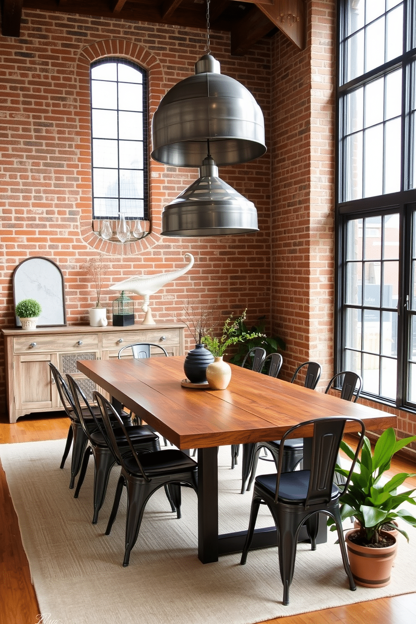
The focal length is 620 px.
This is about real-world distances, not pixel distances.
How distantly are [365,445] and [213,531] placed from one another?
0.87 metres

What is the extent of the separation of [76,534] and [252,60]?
5586mm

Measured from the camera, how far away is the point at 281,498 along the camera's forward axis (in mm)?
2812

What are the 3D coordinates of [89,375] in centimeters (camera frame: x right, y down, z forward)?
(-87, 46, 454)

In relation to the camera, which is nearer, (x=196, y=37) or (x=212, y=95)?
(x=212, y=95)

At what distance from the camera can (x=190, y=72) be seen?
6867mm

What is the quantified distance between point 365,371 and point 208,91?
11.4ft

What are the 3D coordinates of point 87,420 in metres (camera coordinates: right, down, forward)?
(-0.83, 0.75, 4.28)

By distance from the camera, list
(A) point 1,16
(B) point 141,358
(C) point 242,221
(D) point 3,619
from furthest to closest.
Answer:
(A) point 1,16
(B) point 141,358
(C) point 242,221
(D) point 3,619

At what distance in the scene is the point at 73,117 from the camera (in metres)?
6.45

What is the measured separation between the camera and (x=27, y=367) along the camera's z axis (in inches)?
233

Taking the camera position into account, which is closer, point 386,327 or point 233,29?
point 386,327

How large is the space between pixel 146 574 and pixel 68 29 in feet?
17.9

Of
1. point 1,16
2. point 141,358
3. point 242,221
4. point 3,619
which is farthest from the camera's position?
point 1,16

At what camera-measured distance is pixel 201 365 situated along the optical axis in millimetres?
3834

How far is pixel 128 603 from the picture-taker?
2.72m

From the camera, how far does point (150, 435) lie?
12.8 feet

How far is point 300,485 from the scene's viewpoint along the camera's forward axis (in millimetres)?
2955

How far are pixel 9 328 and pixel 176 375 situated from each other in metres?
2.61

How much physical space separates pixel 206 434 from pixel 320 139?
4108 mm

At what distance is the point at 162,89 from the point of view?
674 centimetres

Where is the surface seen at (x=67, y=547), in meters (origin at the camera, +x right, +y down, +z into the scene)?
(-0.75, 1.25, 3.30)

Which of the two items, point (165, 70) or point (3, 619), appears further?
point (165, 70)
